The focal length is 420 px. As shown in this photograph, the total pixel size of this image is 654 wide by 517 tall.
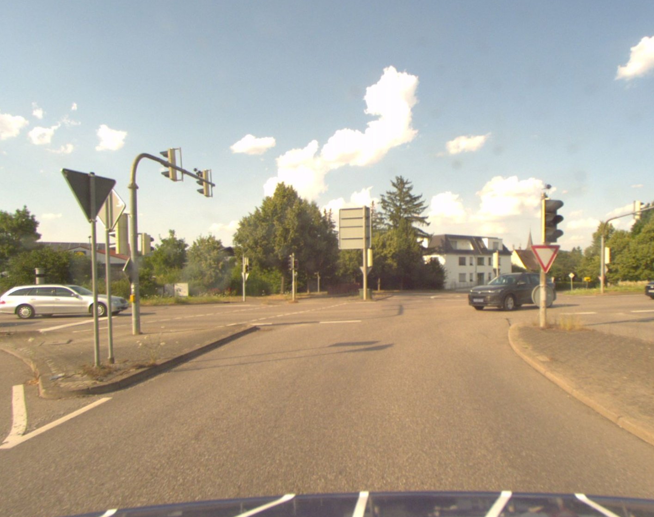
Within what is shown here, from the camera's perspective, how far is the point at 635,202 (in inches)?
1027

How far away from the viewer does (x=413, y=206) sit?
64.2 m

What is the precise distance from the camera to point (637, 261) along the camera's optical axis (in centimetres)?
4794

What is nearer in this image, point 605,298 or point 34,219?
point 605,298

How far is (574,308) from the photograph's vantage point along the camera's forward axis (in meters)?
18.7

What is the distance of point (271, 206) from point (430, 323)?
2398 cm

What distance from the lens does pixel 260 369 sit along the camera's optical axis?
7.75m

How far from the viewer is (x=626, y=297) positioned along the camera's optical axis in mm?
25954

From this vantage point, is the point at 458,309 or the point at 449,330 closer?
the point at 449,330

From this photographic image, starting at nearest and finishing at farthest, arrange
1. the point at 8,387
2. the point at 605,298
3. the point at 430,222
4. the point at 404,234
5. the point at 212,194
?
the point at 8,387, the point at 212,194, the point at 605,298, the point at 404,234, the point at 430,222

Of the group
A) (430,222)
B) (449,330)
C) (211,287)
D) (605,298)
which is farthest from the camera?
(430,222)

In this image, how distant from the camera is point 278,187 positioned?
121ft

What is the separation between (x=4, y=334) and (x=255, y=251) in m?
21.5

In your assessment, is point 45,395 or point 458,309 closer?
point 45,395

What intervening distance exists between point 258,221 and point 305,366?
93.9ft

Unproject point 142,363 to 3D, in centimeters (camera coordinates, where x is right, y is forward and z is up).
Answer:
(-337, 807, -196)

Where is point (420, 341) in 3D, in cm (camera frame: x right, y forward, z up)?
(236, 1016, -208)

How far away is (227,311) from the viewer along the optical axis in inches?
885

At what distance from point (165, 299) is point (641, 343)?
29103mm

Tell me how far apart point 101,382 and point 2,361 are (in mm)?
4839

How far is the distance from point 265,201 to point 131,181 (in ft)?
81.8

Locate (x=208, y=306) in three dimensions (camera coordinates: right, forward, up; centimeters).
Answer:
(-724, 2708, -305)

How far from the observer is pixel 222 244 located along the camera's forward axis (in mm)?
41785
